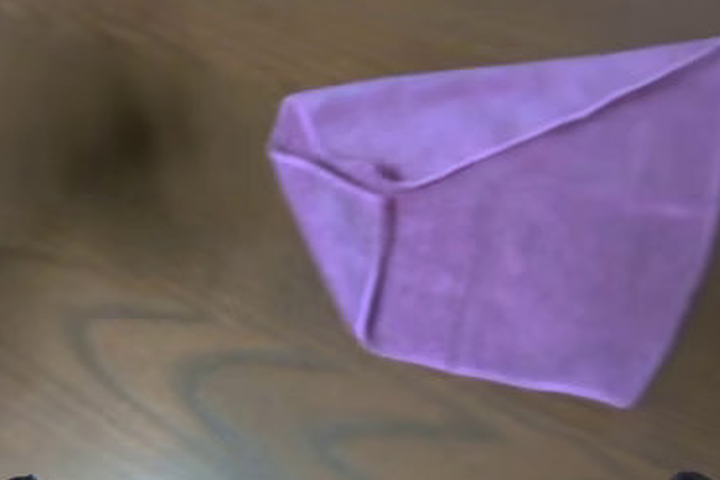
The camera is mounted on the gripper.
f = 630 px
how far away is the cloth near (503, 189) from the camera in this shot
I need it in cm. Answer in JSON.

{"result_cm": 42.3}

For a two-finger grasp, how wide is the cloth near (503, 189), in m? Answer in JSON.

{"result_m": 0.260}

